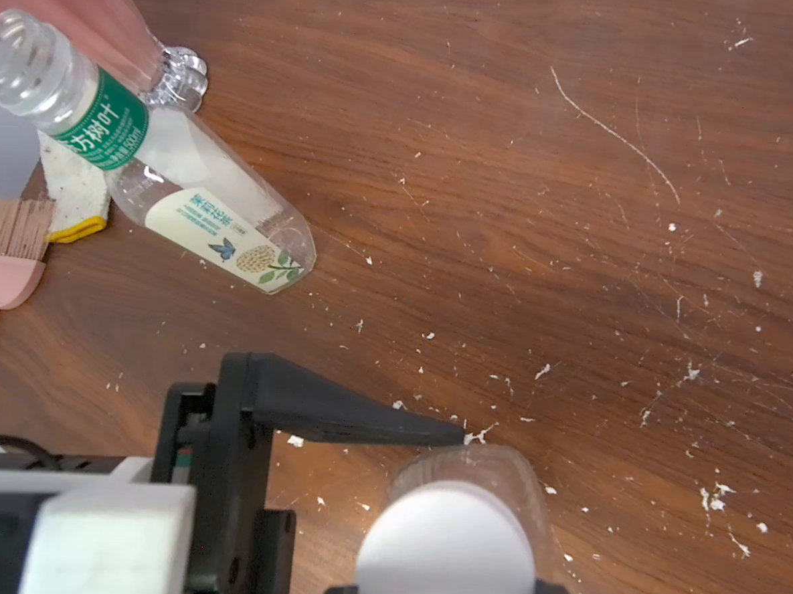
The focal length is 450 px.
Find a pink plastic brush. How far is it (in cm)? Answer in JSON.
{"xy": [4, 267], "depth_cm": 46.5}
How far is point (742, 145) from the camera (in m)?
0.303
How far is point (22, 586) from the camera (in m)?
0.079
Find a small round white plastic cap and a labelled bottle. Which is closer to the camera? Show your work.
Small round white plastic cap: at (446, 571), depth: about 10.0 cm
Labelled bottle: at (187, 189), depth: about 26.0 cm
Depths: 10.0 < 26.0
Answer: small round white plastic cap
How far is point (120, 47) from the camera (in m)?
0.394
